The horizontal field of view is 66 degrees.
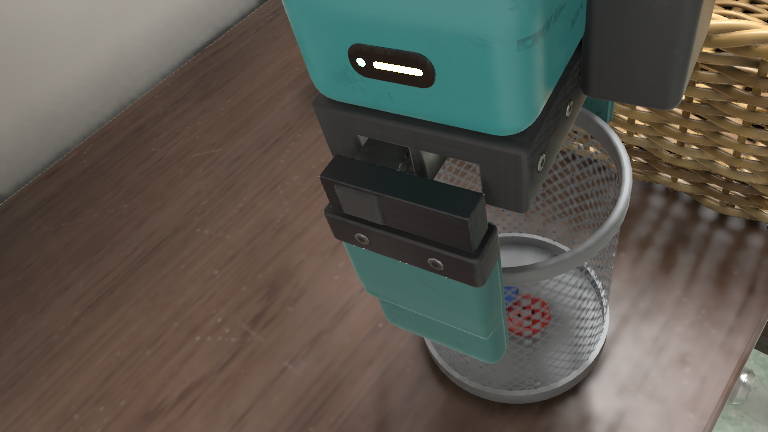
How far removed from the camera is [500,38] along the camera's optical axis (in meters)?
0.097

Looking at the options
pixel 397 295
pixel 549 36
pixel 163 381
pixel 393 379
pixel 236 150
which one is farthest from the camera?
pixel 236 150

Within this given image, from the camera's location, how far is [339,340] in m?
0.282

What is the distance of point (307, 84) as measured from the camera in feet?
1.365

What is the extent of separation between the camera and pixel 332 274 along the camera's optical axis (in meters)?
0.307

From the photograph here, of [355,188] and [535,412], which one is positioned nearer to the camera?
[355,188]

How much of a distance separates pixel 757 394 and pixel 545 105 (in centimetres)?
119.6

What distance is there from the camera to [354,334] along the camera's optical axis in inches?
11.10

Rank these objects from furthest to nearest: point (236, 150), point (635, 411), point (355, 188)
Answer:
point (236, 150) > point (635, 411) > point (355, 188)

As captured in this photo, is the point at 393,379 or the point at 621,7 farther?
the point at 393,379

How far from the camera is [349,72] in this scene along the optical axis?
12.1cm

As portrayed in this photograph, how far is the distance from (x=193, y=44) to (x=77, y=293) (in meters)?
0.233

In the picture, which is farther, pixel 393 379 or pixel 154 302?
pixel 154 302

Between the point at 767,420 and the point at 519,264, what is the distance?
3.368 feet

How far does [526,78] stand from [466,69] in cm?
1.1

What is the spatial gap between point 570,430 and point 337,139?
0.532 ft

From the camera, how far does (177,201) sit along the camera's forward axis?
1.204 ft

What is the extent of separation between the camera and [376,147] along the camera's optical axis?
13.9cm

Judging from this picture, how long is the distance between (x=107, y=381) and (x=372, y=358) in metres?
0.135

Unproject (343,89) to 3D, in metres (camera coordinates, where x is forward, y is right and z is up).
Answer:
(0.127, -0.009, 0.027)

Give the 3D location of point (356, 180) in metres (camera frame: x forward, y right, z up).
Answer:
(0.132, -0.006, 0.008)

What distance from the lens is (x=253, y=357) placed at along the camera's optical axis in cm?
28.5

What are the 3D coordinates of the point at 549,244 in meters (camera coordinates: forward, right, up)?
(0.281, 0.078, -0.014)
